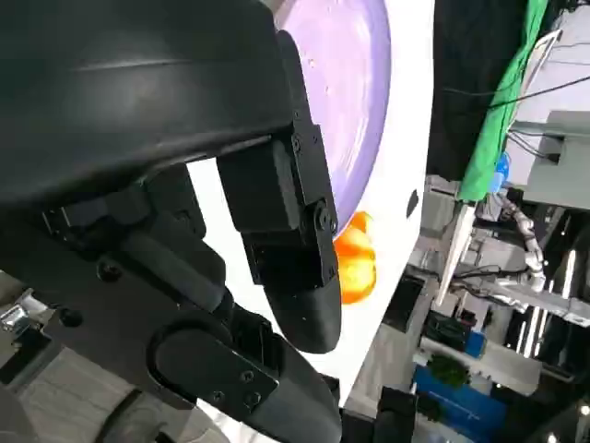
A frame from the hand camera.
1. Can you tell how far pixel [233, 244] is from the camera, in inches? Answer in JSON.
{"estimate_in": 10.0}
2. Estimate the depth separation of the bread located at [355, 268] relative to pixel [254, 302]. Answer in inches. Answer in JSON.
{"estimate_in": 1.8}
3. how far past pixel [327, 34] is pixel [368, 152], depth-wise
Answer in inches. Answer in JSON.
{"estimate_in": 3.8}
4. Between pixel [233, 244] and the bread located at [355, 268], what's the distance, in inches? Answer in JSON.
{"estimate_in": 5.5}
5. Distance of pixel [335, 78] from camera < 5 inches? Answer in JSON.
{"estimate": false}
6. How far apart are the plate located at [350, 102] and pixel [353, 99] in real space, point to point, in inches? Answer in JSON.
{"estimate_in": 0.2}
